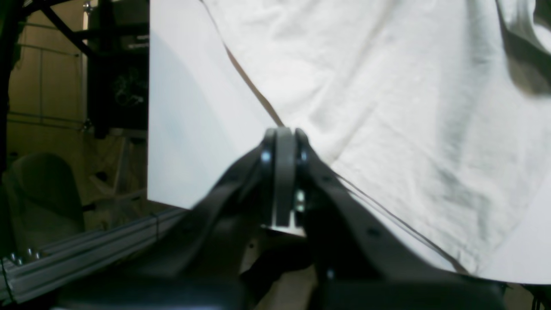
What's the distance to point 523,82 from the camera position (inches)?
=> 5.6in.
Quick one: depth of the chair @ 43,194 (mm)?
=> 761mm.
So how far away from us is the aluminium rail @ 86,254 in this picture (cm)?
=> 42.8cm.
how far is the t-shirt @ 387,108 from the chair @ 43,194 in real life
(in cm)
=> 105.6cm.
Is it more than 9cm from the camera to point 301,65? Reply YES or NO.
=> YES.
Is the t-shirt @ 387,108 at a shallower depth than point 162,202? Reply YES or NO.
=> YES.
